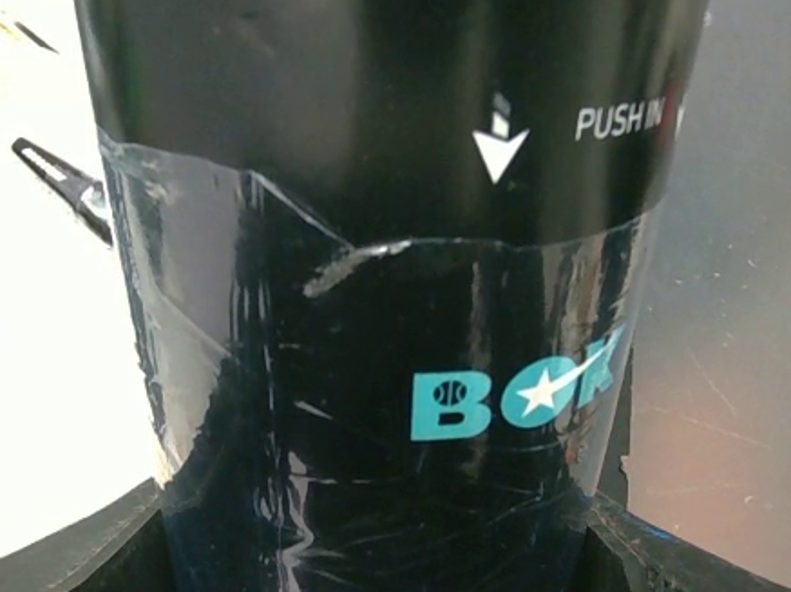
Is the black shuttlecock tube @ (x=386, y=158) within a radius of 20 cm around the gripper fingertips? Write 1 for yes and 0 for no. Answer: 1
